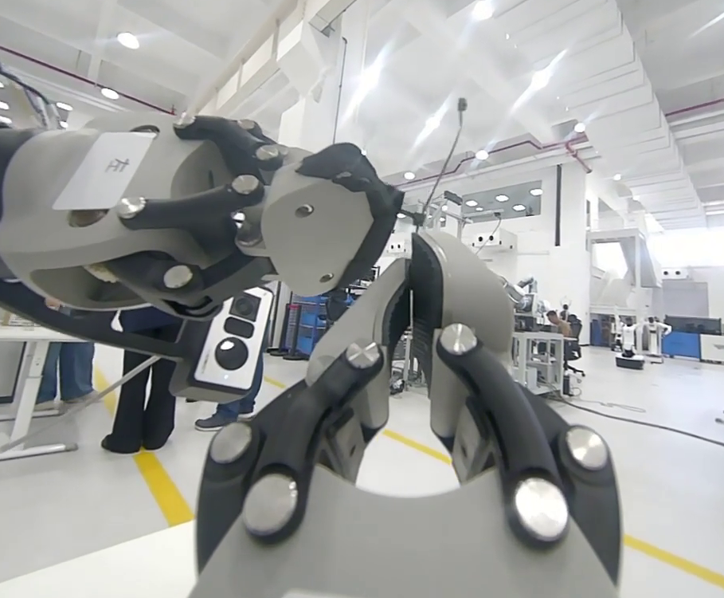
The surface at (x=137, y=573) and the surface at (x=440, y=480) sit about 198 cm from each other.
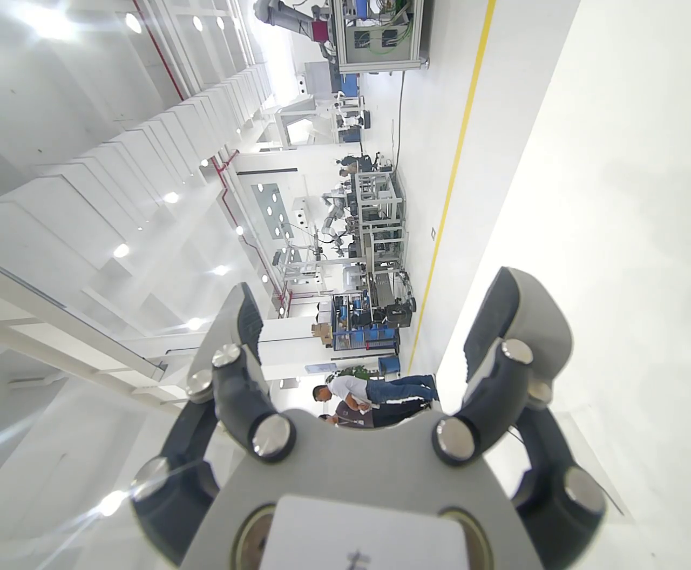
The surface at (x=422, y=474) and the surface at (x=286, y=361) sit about 529 cm from each other.
